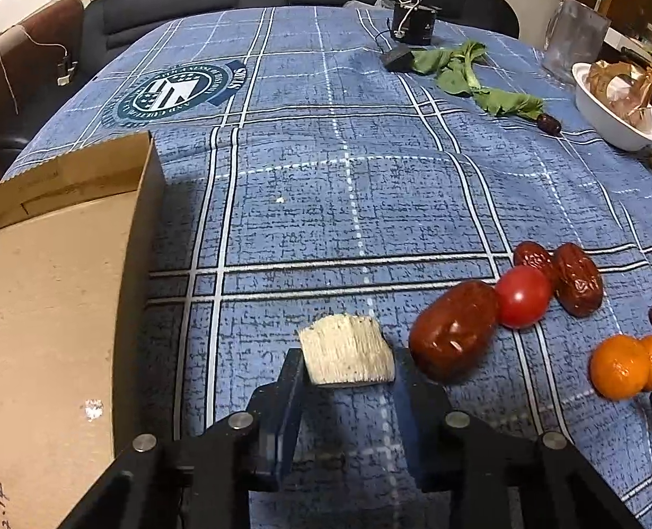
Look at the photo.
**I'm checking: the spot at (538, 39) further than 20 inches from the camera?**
Yes

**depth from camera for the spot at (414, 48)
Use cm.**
About 31.1 centimetres

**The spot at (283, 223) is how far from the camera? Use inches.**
About 6.7 inches

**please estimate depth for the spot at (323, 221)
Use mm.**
About 172 millimetres

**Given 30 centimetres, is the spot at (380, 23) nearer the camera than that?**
No

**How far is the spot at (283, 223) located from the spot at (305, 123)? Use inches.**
About 3.9 inches

